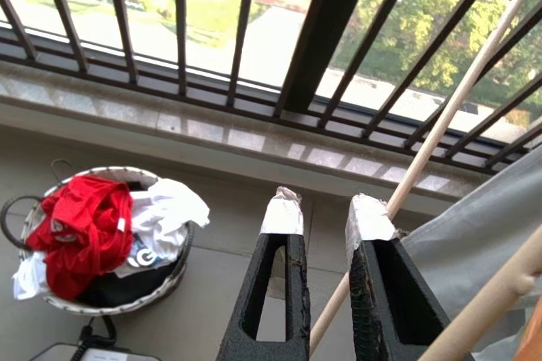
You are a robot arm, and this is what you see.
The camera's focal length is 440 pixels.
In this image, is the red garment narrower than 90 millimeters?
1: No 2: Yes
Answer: 1
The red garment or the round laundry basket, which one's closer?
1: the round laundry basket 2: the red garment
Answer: 2
